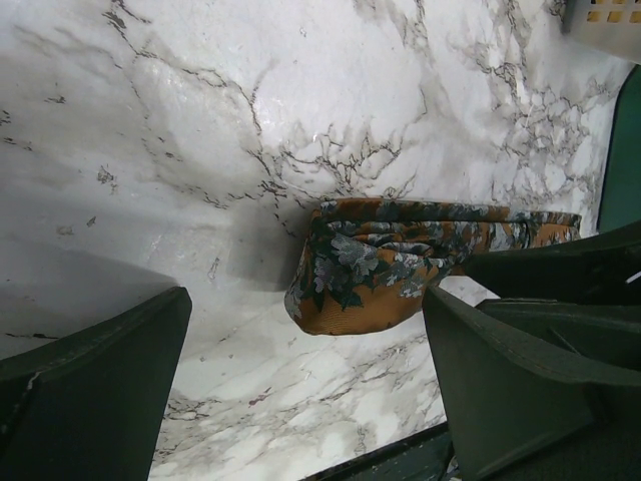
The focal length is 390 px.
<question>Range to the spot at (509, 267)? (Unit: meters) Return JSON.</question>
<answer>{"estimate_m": 0.229}</answer>
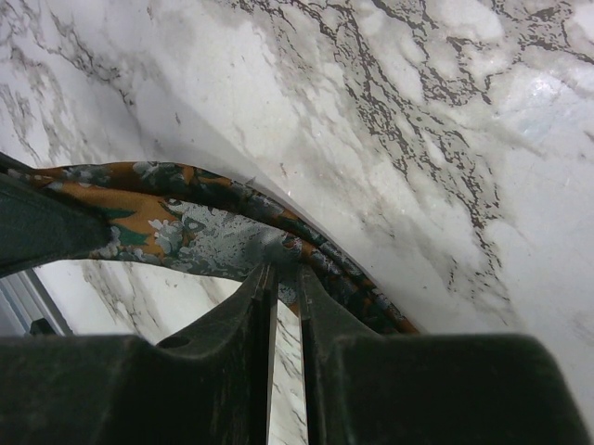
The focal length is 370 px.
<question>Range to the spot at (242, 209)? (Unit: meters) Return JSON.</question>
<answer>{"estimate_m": 0.151}</answer>
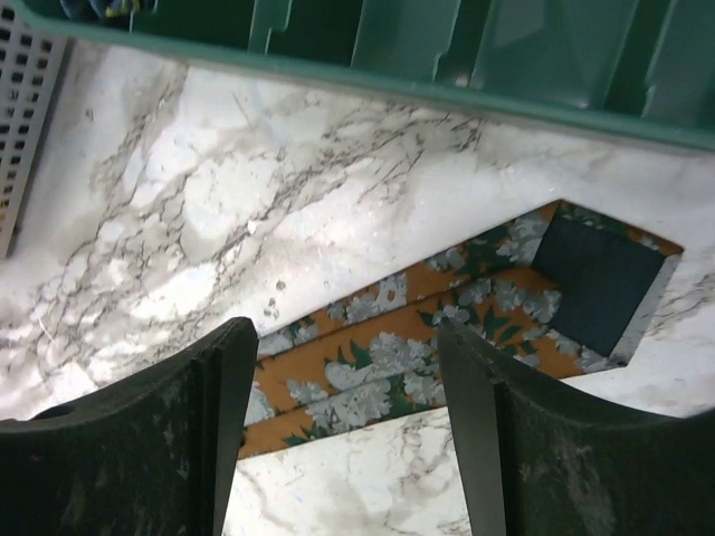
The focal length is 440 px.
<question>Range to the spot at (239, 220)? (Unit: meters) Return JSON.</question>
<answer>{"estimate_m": 0.253}</answer>
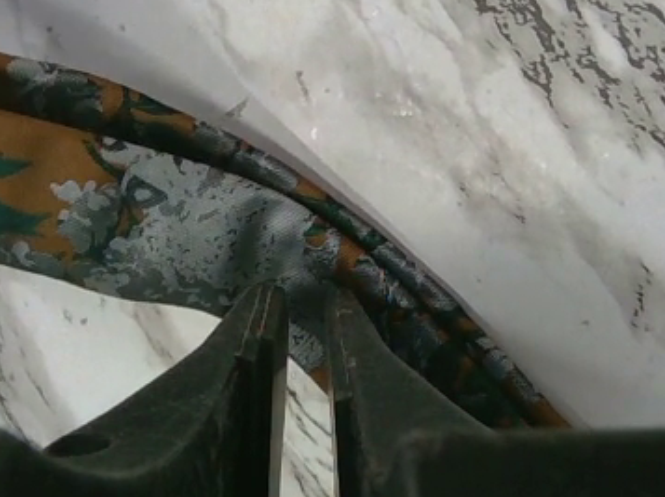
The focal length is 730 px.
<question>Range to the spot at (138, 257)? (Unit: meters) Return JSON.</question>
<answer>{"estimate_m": 0.144}</answer>
